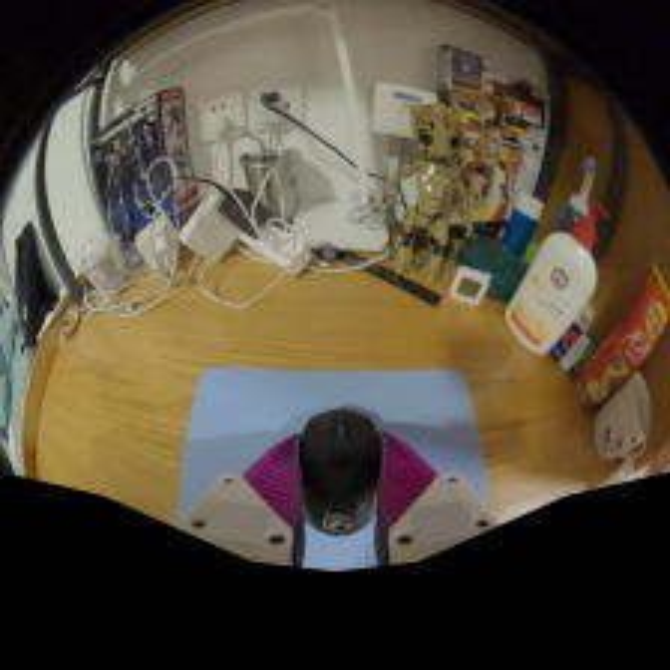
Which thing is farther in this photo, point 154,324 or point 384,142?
point 384,142

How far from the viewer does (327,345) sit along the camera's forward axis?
0.265 metres

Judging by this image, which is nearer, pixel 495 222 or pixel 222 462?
pixel 222 462

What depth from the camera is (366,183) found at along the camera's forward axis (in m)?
0.327

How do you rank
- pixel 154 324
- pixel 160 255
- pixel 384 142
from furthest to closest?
pixel 384 142
pixel 160 255
pixel 154 324

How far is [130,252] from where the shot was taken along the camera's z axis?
0.350 m

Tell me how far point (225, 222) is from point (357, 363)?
261 millimetres

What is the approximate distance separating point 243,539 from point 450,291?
332 millimetres

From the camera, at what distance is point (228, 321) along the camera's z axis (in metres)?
0.283

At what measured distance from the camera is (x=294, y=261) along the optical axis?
305mm

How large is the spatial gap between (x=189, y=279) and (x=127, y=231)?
0.234m

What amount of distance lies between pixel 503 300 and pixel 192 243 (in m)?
0.435

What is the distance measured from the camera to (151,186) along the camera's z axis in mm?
296

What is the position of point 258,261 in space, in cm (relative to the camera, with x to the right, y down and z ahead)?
(-10.9, -10.2, 35.0)

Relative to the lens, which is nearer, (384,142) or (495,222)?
(384,142)

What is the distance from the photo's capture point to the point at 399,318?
0.290 m

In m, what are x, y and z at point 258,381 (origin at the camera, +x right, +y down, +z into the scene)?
(-0.072, 0.044, 0.236)

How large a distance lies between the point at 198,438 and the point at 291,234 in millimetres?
253

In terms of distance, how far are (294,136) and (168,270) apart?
29.0 cm

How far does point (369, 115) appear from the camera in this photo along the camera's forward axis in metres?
0.293

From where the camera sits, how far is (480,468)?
18.1 centimetres

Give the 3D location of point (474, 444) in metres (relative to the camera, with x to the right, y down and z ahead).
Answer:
(0.124, 0.099, 0.195)

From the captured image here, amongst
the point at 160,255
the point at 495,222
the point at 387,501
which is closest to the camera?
the point at 387,501
